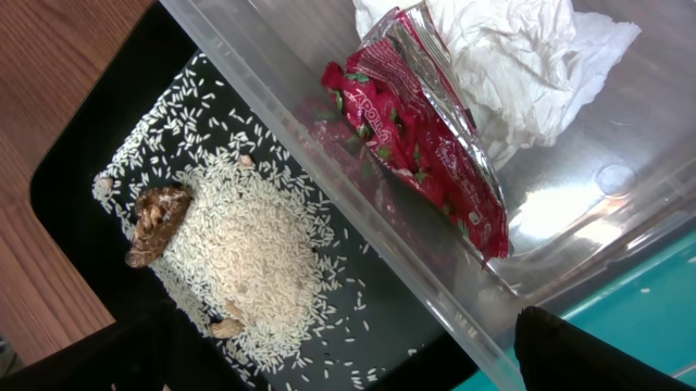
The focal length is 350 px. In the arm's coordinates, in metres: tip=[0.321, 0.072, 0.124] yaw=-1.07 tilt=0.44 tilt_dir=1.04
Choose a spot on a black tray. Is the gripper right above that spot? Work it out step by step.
Black tray: pixel (156, 53)
Going straight down, the gripper lands at: (396, 236)
Error right in the picture ≈ -0.153 m
Error up in the picture ≈ 0.114 m
Picture right, in the arm's axes = (cos(yaw), sin(yaw)) = (cos(-1.07), sin(-1.07)) = (0.480, -0.877)
Picture up, in the arm's axes = (-sin(yaw), cos(yaw)) = (0.877, 0.480)
Move = error right · picture right + error up · picture up = -0.153 · (0.480, -0.877) + 0.114 · (0.877, 0.480) = (0.027, 0.189) m
New position = tip + move = (0.321, 0.072) + (0.027, 0.189) = (0.348, 0.261) m
Length of the move = √(0.027² + 0.189²) = 0.191 m
Lined up (within 0.02 m)? 0.191 ≥ 0.02, so no
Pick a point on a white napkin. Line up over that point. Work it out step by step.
White napkin: pixel (537, 50)
Going straight down, the gripper lands at: (396, 236)
Error right in the picture ≈ 0.066 m
Error up in the picture ≈ 0.096 m
Picture right, in the arm's axes = (cos(yaw), sin(yaw)) = (cos(-1.07), sin(-1.07)) = (0.480, -0.877)
Picture up, in the arm's axes = (-sin(yaw), cos(yaw)) = (0.877, 0.480)
Move = error right · picture right + error up · picture up = 0.066 · (0.480, -0.877) + 0.096 · (0.877, 0.480) = (0.116, -0.012) m
New position = tip + move = (0.321, 0.072) + (0.116, -0.012) = (0.437, 0.060) m
Length of the move = √(0.116² + (-0.012)²) = 0.117 m
Lined up before moving (within 0.02 m)? 0.117 ≥ 0.02, so no
